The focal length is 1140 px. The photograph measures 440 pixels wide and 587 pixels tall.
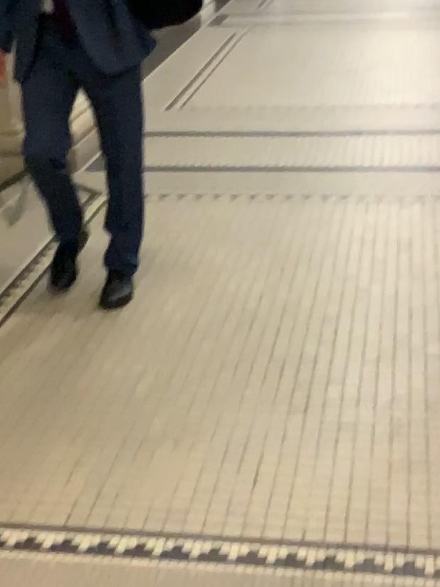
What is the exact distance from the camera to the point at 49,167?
3.70 meters

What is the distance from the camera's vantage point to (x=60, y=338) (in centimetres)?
351

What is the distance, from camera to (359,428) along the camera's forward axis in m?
2.93

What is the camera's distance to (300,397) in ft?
10.2

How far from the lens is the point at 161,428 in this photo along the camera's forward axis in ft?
9.68

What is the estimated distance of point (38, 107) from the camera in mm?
3583

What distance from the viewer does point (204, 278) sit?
3926mm

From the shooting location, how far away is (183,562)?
7.96 ft

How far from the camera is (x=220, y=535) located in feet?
8.22
